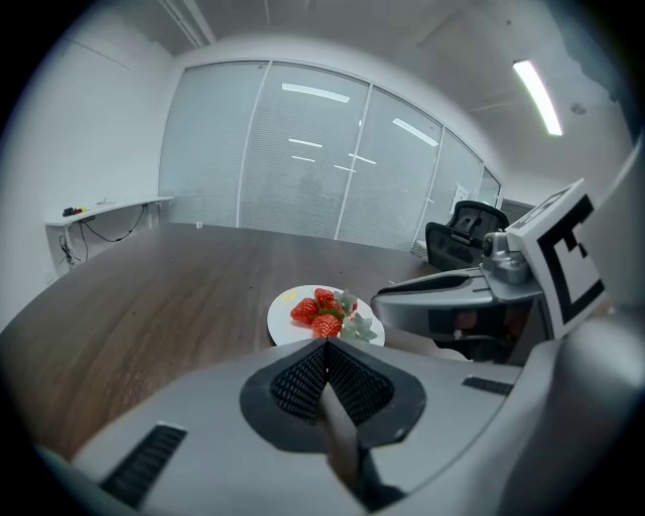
Q: Tell me if the point at (403, 321) is nearer to the camera than 0.2 metres.
A: yes
Q: I'd like the distance from the camera to the point at (436, 270). A rough figure will do.
A: 0.60 metres
Q: Would you say the point at (370, 257) sits under 0.28 metres away from the camera?
A: no
Q: I'd like the distance from the camera to the point at (239, 188). A rough figure will do.
A: 1.35 metres
